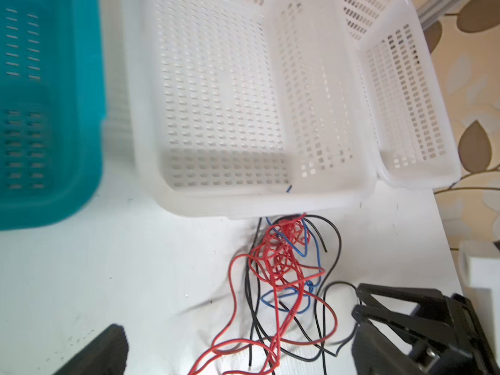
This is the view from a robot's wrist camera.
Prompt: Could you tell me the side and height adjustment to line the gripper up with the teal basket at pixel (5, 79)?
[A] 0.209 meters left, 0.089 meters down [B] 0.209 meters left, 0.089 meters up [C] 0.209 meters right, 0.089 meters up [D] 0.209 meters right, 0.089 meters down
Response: B

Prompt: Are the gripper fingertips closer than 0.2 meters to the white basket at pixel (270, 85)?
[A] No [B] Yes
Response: A

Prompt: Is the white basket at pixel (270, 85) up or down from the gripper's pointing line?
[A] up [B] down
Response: A

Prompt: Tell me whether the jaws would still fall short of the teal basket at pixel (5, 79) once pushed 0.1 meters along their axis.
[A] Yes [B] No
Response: A

